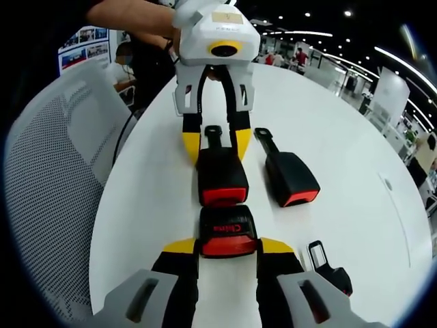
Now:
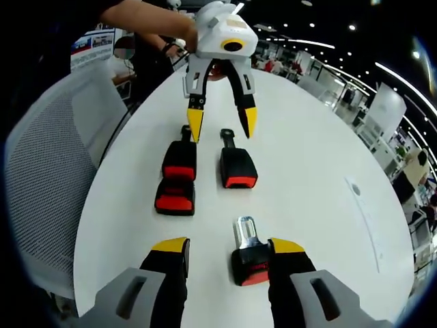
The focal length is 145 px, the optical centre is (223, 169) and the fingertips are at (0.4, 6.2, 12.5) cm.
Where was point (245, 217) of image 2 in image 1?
[314, 242]
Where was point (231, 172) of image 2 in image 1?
[291, 187]
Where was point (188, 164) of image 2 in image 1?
[234, 182]
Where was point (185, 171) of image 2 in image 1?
[232, 193]
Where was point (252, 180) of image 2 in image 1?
[314, 193]
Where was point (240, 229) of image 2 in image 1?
[309, 257]
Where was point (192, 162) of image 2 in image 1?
[240, 179]
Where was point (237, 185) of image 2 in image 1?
[296, 201]
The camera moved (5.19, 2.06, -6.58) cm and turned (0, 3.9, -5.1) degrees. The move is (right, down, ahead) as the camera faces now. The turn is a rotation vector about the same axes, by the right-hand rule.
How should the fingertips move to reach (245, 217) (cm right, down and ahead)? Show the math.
Match in image 1: (314, 242)
Lens distortion: too large to triangulate
Depth by eye ≈ 20.3 cm
Right of the camera ≈ 3.3 cm
Down from the camera ≈ 7.0 cm
From the fingertips = (right, down, depth) − fingertips = (3.3, 7.0, 20.3) − (0.4, 6.2, 12.5) = (2.9, 0.8, 7.8) cm
Between the fingers? no
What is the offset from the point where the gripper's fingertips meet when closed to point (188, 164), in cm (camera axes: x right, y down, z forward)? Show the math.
Match in image 1: (234, 182)
Lens distortion: small
With the camera's turn undone = (234, 182) rotated by (0, -3.9, 5.1) degrees = (223, 182)
Parallax in x = 223 − 188 = 35 px
Pixels from centre = 223 − 223 = 0 px
Depth = (focal length × move right − pixels from centre × move ahead) / parallax = (145 × 5.19 − 0 × (-6.58)) / 35 = (752.55 − 0) / 35 = 752.55 / 35 = 21.5 cm
Right of the camera = (x − centre x) × depth / focal length = (188 − 223) × 21.5 / 145 = -5.2 cm
Down from the camera = (y − centre y) × depth / focal length = (164 − 169) × 21.5 / 145 = -0.7 cm
From the fingertips = (right, down, depth) − fingertips = (-5.2, -0.7, 21.5) − (0.4, 6.2, 12.5) = (-5.6, -6.9, 9.0) cm
Between the fingers? no
